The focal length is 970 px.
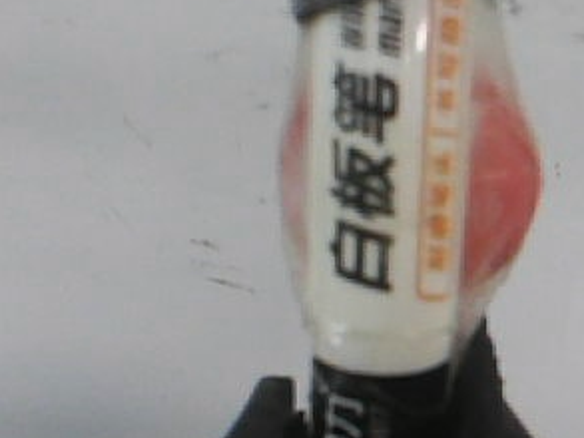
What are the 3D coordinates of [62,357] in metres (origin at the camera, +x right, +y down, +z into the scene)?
(-0.065, 0.040, 0.287)

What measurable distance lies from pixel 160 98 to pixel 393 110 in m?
0.166

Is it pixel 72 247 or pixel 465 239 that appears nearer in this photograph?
pixel 465 239

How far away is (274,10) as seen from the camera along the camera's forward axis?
22.6 cm

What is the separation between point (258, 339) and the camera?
274 mm

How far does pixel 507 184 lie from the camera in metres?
0.090

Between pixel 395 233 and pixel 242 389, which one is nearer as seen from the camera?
pixel 395 233

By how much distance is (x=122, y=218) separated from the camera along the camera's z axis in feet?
0.853

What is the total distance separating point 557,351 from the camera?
262 millimetres

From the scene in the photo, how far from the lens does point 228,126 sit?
0.242m

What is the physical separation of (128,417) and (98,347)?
0.092 ft

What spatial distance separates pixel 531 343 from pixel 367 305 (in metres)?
0.184

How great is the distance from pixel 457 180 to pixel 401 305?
0.013 metres

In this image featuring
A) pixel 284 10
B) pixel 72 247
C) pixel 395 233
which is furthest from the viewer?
pixel 72 247

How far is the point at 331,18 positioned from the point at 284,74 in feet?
0.498

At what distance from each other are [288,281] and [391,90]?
0.599 feet

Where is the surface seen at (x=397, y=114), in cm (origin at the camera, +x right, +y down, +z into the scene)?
(0.9, -0.9, 8.2)

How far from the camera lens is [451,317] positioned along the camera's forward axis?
91mm

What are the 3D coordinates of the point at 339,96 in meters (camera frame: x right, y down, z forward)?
(0.004, -0.011, 0.084)

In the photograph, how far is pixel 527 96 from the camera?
22.7cm

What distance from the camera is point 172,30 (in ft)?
0.763

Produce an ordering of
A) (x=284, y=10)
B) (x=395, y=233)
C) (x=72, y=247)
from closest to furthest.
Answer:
1. (x=395, y=233)
2. (x=284, y=10)
3. (x=72, y=247)

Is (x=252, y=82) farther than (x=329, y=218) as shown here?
Yes
